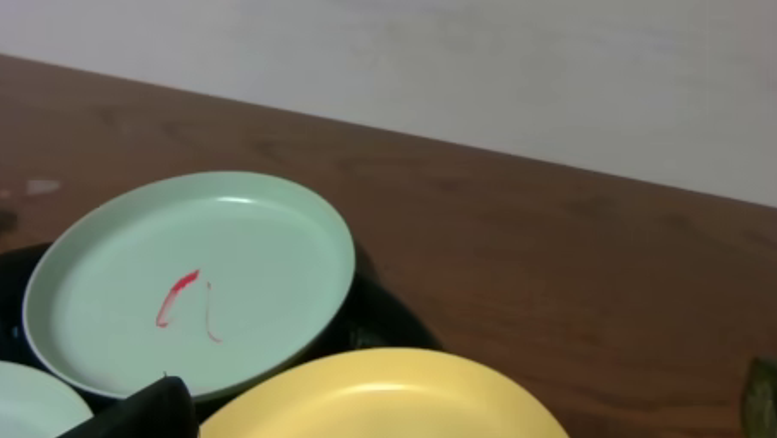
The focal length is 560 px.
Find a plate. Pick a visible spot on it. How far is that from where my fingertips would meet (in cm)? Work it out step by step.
Where the fingertips would meet: pixel (450, 417), depth ≈ 9.5 cm
Plate: pixel (187, 289), depth ≈ 34.1 cm
Forward = object depth − fingertip depth = 34.1 − 9.5 = 24.6 cm
Right of the fingertips ≈ -16.2 cm
Down from the fingertips ≈ 1.2 cm
Total distance = √(forward² + right² + down²) = √(24.6² + (-16.2)² + 1.2²) = 29.5 cm
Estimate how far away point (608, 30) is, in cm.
53.9
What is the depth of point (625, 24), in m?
0.534
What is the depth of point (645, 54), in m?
0.543
